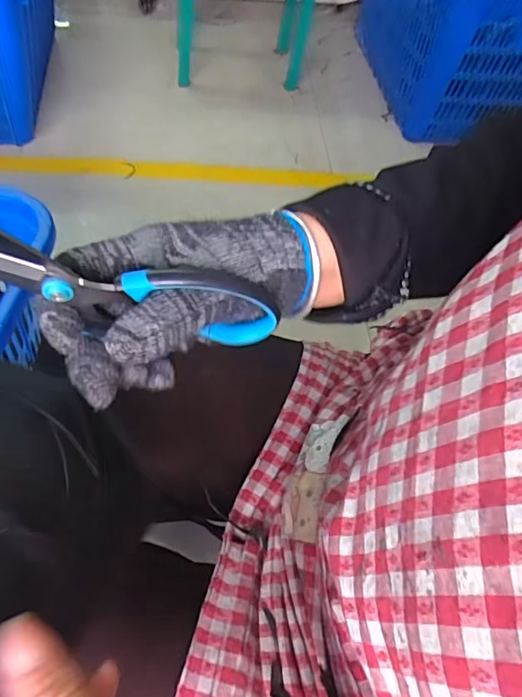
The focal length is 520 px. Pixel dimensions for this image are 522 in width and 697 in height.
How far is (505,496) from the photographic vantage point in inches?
6.98

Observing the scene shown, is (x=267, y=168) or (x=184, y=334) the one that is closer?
(x=184, y=334)

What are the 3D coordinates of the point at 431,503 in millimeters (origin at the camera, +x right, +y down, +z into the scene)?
(61, 59, 200)

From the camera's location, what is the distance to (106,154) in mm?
1552

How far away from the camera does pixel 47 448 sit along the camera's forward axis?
250 millimetres

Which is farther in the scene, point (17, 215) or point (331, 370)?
point (17, 215)

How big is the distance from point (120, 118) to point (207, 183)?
0.366m

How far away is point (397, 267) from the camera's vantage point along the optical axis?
326 millimetres

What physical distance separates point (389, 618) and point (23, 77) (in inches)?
57.47

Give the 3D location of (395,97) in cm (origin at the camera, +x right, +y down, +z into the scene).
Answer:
(35.8, -69.2, 159.0)

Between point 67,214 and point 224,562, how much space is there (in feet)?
3.836

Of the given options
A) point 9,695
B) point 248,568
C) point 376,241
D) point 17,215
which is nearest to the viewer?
point 9,695

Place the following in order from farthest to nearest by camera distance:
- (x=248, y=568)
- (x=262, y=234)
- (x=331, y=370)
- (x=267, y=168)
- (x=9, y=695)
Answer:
(x=267, y=168)
(x=331, y=370)
(x=248, y=568)
(x=262, y=234)
(x=9, y=695)

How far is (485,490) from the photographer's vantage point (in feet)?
0.602

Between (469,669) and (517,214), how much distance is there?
0.892 feet

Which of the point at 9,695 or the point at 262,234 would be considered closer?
the point at 9,695

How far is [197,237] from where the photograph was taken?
0.272m

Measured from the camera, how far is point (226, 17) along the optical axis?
1838 mm

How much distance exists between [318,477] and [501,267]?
0.628ft

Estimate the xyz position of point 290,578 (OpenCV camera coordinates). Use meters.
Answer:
(0.018, 0.162, 0.358)

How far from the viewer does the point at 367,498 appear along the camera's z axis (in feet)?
0.789

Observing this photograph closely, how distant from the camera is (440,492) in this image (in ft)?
0.652

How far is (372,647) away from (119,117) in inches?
64.44
